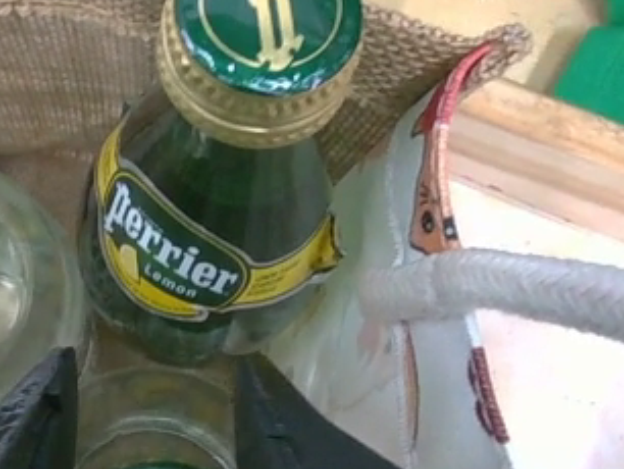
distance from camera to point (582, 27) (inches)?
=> 13.3
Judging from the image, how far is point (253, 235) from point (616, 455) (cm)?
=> 20.9
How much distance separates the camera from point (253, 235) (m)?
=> 0.150
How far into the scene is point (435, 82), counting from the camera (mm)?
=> 157
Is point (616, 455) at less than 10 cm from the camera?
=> No.
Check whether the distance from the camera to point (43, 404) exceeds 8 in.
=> No.
